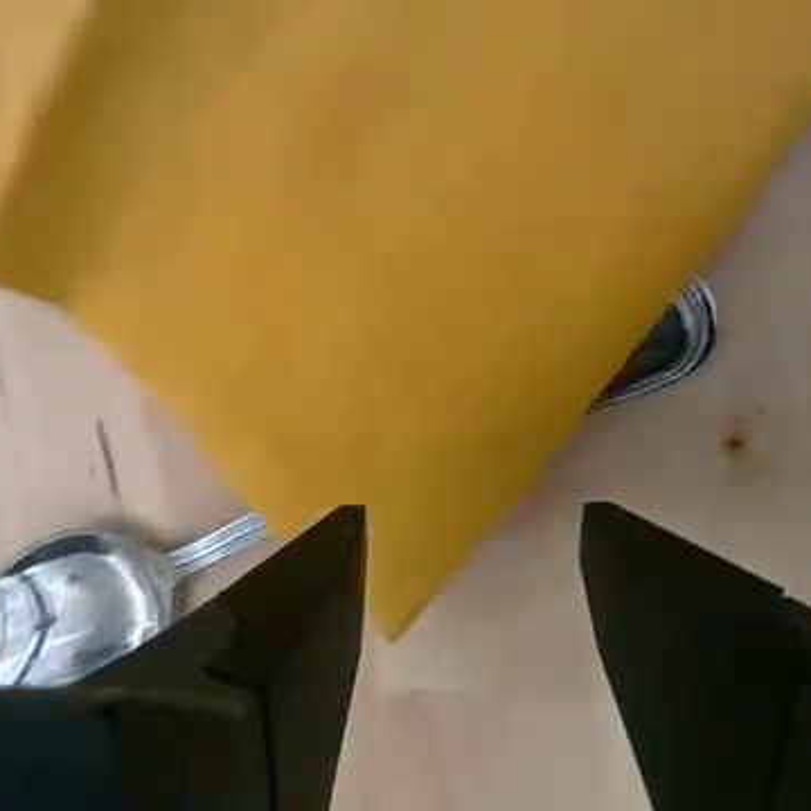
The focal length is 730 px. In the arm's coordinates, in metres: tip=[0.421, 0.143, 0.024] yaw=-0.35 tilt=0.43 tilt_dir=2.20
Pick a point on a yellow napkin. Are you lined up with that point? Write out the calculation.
Yellow napkin: at (372, 206)
Going straight down, the gripper lands at: (518, 504)
Error right in the image ~ -0.025 m
Error up in the image ~ 0.053 m
Image right, in the arm's axes = (cos(yaw), sin(yaw)) = (cos(-0.35), sin(-0.35)) = (0.939, -0.343)
Image up, in the arm's axes = (-sin(yaw), cos(yaw)) = (0.343, 0.939)
Move = error right * image right + error up * image up = -0.025 * (0.939, -0.343) + 0.053 * (0.343, 0.939) = (-0.005, 0.058) m
Target = tip + move = (0.421, 0.143) + (-0.005, 0.058) = (0.416, 0.201) m
Distance to move = sqrt((-0.005)**2 + 0.058**2) = 0.058 m
Lined up (within 0.02 m)? 0.058 >= 0.02, so no
